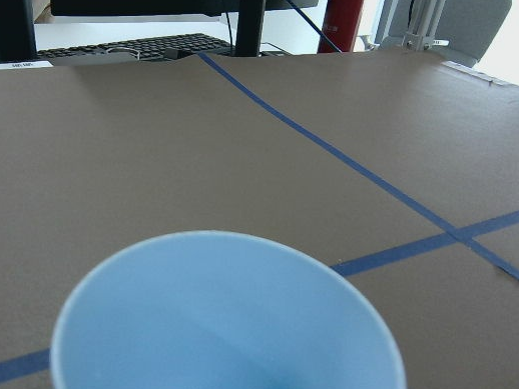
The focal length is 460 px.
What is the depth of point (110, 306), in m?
0.142
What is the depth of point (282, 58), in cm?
65.8
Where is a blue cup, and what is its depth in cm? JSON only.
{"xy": [195, 323], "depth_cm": 16.3}
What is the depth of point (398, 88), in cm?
57.5
